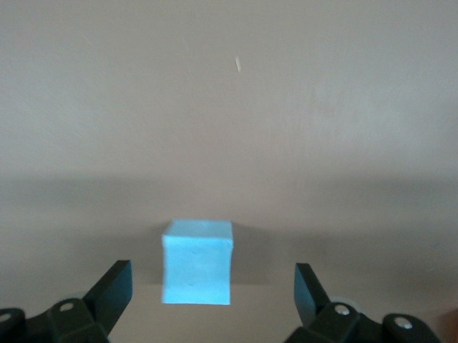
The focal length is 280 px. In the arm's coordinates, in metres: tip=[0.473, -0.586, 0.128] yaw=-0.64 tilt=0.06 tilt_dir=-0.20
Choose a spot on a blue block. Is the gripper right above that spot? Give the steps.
Blue block: pixel (197, 261)
Where the gripper would land: (214, 240)
Error right in the picture: about -0.016 m
Error up in the picture: about -0.017 m
Picture right, in the arm's axes = (cos(yaw), sin(yaw)) = (cos(-0.64), sin(-0.64)) = (0.802, -0.597)
Picture up, in the arm's axes = (-sin(yaw), cos(yaw)) = (0.597, 0.802)
Move = error right * picture right + error up * picture up = -0.016 * (0.802, -0.597) + (-0.017) * (0.597, 0.802) = (-0.023, -0.004) m
Goal = tip + move = (0.473, -0.586) + (-0.023, -0.004) = (0.450, -0.590) m
Length of the move = sqrt((-0.023)^2 + (-0.004)^2) = 0.023 m
Lined up (within 0.02 m)? 0.023 >= 0.02, so no
